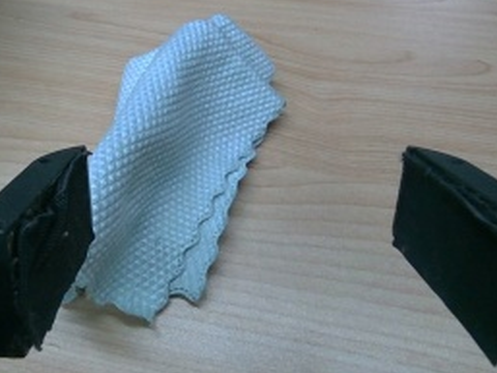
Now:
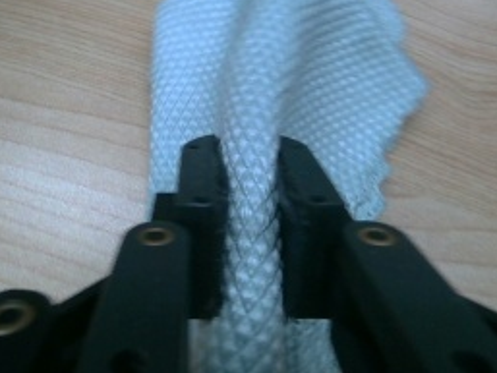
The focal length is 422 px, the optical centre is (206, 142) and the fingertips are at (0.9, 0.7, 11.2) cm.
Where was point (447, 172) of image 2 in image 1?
[302, 150]
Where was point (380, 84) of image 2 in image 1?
[250, 101]
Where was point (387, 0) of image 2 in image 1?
[259, 49]
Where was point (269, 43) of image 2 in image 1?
[151, 85]
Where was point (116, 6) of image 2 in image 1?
[83, 75]
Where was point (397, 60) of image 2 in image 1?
[264, 85]
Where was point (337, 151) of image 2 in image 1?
[221, 144]
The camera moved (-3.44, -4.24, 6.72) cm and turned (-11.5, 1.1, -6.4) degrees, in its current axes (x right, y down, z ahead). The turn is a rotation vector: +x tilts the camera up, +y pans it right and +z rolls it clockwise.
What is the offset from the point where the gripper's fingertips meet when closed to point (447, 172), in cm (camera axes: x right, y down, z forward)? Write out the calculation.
Same point in image 1: (302, 150)
Lens distortion: small
Without the rotation = (302, 150) rotated by (11.5, -1.1, 6.4) degrees = (298, 75)
Shift in x = 298 - 447 = -149 px
Pixels from centre = 298 - 206 = 92 px
Depth = (focal length * move right - pixels from centre * move ahead) / shift = (422 * (-3.44) - 92 * 6.72) / (-149) = (-1451.68 - 618.24) / (-149) = -2069.92 / (-149) = 13.9 cm
Right of the camera = (x - centre x) * depth / focal length = (447 - 206) * 13.9 / 422 = 7.9 cm
Down from the camera = (y - centre y) * depth / focal length = (172 - 142) * 13.9 / 422 = 1.0 cm
From the fingertips = (right, down, depth) - fingertips = (7.9, 1.0, 13.9) - (0.9, 0.7, 11.2) = (7.0, 0.3, 2.7) cm
Would closing now pinch that exact spot? no
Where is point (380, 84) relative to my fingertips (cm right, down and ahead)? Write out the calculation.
Same point in image 1: (250, 101)
Lens distortion: small
Without the rotation = (250, 101) rotated by (11.5, -1.1, 6.4) degrees = (253, 18)
Shift in x = 253 - 380 = -127 px
Pixels from centre = 253 - 206 = 47 px
Depth = (focal length * move right - pixels from centre * move ahead) / shift = (422 * (-3.44) - 47 * 6.72) / (-127) = (-1451.68 - 315.84) / (-127) = -1767.52 / (-127) = 13.9 cm
Right of the camera = (x - centre x) * depth / focal length = (380 - 206) * 13.9 / 422 = 5.7 cm
Down from the camera = (y - centre y) * depth / focal length = (84 - 142) * 13.9 / 422 = -1.9 cm
From the fingertips = (right, down, depth) - fingertips = (5.7, -1.9, 13.9) - (0.9, 0.7, 11.2) = (4.8, -2.6, 2.7) cm
Would closing now pinch that exact spot? no
